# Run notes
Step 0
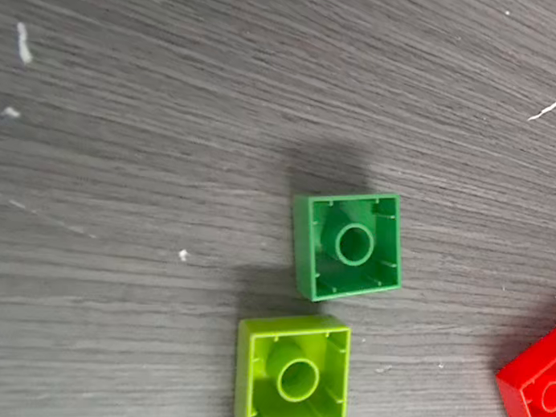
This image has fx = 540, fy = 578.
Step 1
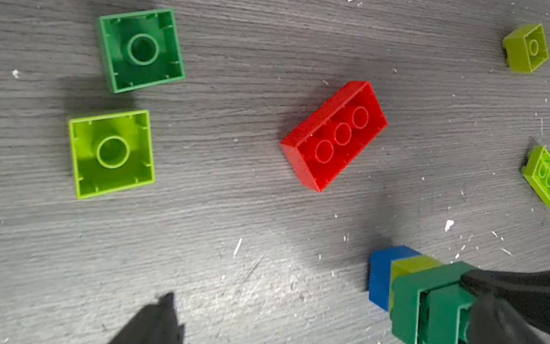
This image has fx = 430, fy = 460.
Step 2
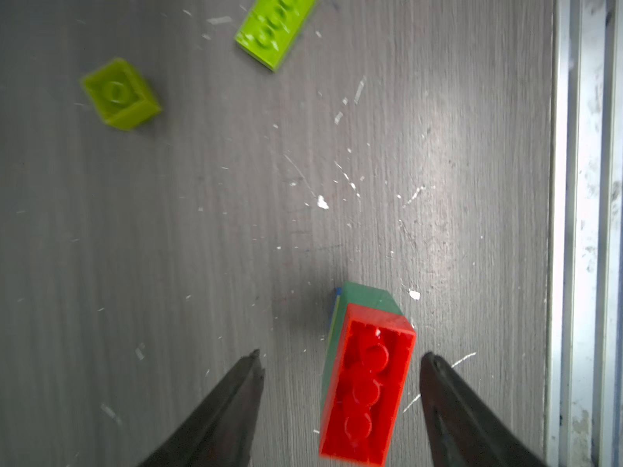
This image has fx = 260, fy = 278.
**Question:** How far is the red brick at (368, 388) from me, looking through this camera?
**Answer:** ~11.6 cm

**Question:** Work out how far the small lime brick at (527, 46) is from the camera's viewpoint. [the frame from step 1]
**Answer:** ~33.9 cm

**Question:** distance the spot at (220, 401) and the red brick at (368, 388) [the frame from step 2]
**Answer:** ~6.7 cm

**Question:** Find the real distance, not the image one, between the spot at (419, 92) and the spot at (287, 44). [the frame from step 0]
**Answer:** ~5.2 cm

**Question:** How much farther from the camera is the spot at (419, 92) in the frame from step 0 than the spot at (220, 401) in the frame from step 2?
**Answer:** 13.0 cm

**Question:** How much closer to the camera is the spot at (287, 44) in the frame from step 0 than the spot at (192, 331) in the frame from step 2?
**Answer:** 3.3 cm

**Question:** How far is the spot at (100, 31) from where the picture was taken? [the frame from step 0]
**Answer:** ~18.5 cm

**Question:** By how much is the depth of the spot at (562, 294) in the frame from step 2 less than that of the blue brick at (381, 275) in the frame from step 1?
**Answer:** 9.3 cm

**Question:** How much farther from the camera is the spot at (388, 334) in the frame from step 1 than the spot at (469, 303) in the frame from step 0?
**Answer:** 11.4 cm

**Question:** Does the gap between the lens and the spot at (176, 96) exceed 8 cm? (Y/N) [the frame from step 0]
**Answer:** Y

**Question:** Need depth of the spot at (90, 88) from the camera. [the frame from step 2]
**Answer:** ~19.5 cm

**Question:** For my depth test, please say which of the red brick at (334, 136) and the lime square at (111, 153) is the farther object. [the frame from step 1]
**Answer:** The red brick

